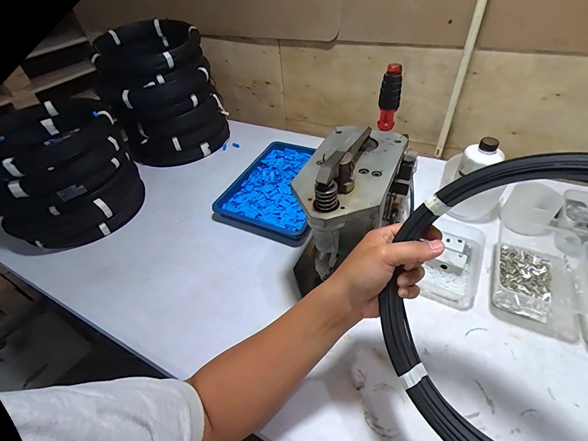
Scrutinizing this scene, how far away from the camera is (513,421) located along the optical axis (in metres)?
0.395

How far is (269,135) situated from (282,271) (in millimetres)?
528

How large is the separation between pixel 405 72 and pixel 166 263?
30.44 inches

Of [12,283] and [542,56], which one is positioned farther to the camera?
[12,283]

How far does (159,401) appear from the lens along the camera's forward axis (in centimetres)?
29.1

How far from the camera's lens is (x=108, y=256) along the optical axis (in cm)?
65.2

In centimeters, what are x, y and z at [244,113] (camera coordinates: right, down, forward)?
(-20.3, -43.7, 121.1)

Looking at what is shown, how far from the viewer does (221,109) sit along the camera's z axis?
35.10 inches

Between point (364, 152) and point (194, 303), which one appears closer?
point (364, 152)

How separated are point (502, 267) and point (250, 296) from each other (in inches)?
18.58

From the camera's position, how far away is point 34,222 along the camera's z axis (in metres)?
0.612

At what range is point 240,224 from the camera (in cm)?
69.4

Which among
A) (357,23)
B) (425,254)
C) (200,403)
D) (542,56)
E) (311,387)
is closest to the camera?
(425,254)

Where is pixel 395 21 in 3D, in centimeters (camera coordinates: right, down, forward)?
(27.9, -54.9, 81.9)

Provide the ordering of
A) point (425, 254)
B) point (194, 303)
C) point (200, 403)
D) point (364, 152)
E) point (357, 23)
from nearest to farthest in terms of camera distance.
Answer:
point (425, 254), point (200, 403), point (364, 152), point (194, 303), point (357, 23)

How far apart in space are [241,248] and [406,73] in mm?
639

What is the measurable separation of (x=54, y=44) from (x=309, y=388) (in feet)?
4.410

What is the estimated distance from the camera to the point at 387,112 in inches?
20.13

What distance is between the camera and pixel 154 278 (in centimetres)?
61.5

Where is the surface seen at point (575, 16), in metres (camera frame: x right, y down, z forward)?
(0.579, -0.419, 0.610)

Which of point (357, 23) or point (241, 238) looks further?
point (357, 23)

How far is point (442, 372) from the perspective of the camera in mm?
446

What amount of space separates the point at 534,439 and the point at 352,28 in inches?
36.45
